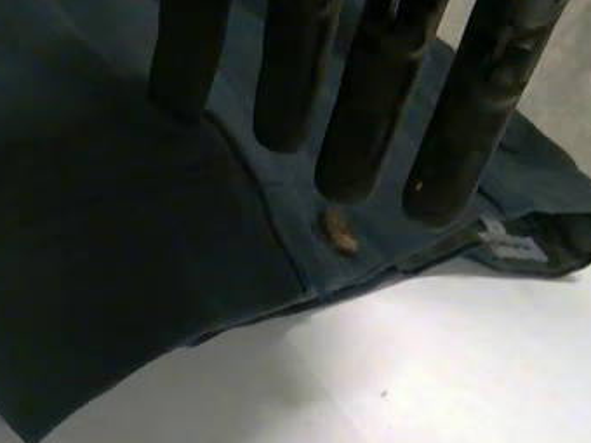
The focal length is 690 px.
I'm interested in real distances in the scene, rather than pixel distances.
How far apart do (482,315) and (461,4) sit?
19.72 inches

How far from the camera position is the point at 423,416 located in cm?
21.2

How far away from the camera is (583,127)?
68.0cm

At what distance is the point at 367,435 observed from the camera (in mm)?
187

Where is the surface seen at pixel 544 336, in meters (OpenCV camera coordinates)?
(0.113, 0.053, 0.329)

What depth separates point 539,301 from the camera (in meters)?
0.361

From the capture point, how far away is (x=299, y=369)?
0.190 metres

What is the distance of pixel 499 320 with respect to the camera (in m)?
0.310

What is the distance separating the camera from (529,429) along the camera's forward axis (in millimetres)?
250

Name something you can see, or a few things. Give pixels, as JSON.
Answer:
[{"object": "shorts", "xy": [98, 257]}]

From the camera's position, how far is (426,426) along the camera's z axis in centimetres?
21.0

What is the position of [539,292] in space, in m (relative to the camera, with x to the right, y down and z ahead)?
(0.124, 0.038, 0.371)

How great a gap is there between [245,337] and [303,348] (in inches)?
0.83
